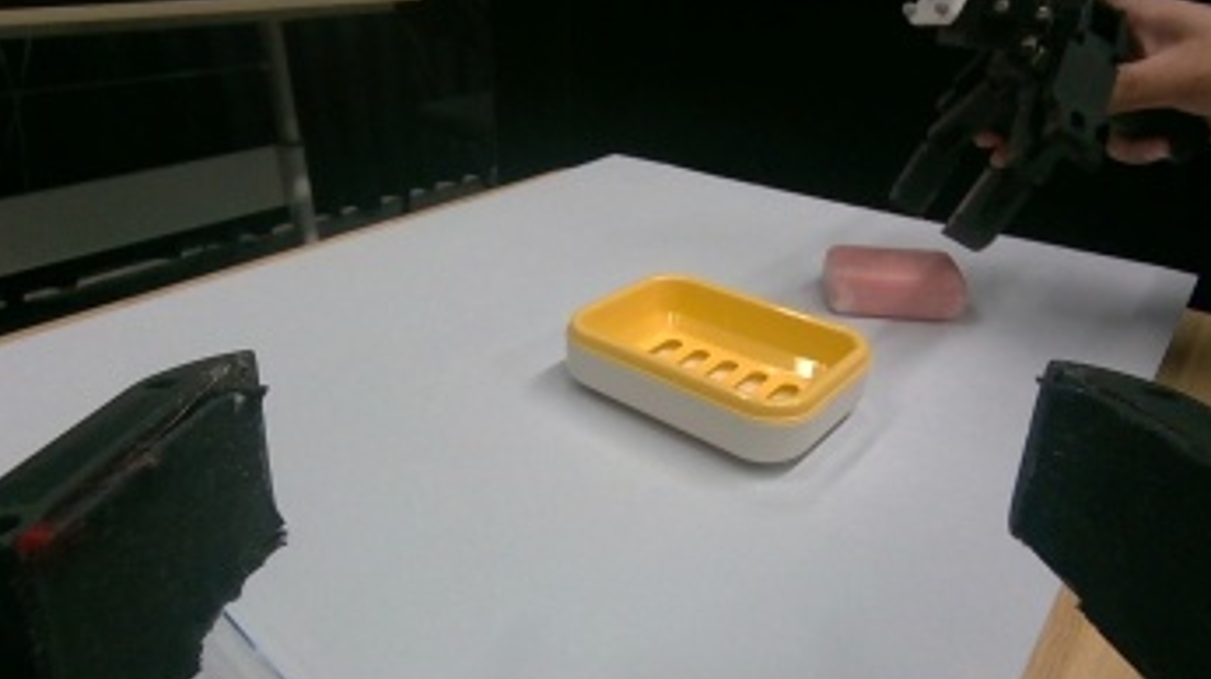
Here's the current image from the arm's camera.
Determine the length of the soap. (in centimeters)
Answer:
About 8cm
Is the soap's width under 6.9cm?
Answer:
Yes
